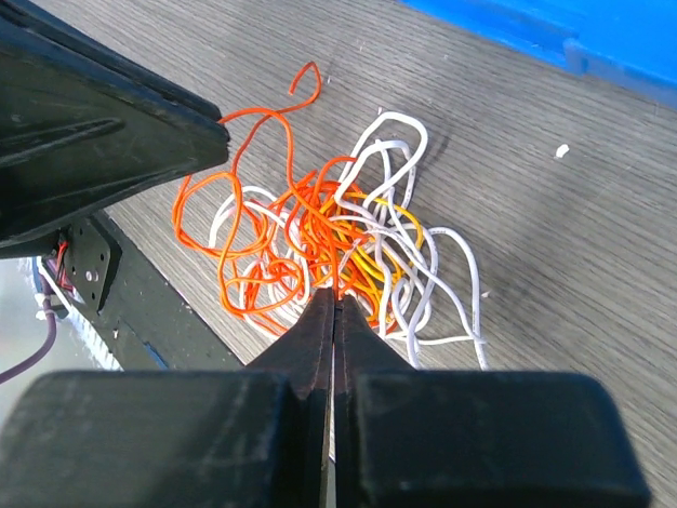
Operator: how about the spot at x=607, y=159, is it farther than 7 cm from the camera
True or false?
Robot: true
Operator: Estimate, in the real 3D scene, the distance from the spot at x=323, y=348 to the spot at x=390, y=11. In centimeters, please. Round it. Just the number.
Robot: 16
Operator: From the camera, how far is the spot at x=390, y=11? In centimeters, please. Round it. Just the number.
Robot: 19
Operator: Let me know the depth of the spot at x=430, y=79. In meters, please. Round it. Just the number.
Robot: 0.18
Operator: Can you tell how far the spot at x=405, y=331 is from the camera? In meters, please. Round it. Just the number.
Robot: 0.18
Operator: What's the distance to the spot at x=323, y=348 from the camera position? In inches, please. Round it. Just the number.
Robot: 4
